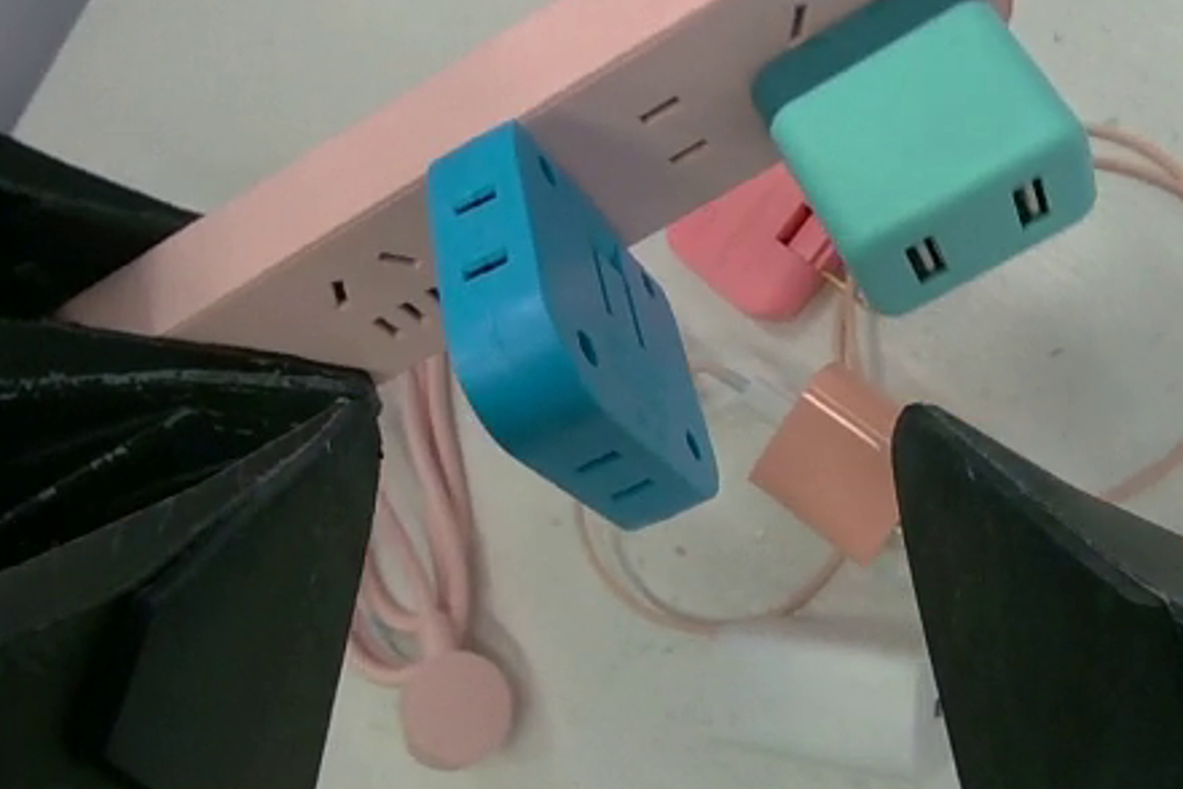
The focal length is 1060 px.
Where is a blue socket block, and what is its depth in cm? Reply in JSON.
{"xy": [564, 342], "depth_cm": 14.3}
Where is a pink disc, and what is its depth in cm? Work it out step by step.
Location: (457, 701)
Edges: (439, 658), (474, 763)
Span in pixels = sqrt((474 - 439)^2 + (763 - 658)^2) = 111 px
Physical span: about 3.8 cm
Depth = focal length * physical span / span in pixels = 1060 * 3.8 / 111 = 36.3 cm
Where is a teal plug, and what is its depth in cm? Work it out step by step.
Location: (924, 132)
Edges: (857, 13), (1002, 261)
Span in pixels = sqrt((1002 - 857)^2 + (261 - 13)^2) = 287 px
Physical span: about 4.7 cm
Depth = focal length * physical span / span in pixels = 1060 * 4.7 / 287 = 17.4 cm
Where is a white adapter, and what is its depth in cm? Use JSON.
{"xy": [811, 691], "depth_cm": 26.6}
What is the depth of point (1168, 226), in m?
0.297
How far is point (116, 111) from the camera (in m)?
0.557
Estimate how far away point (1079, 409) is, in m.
0.298
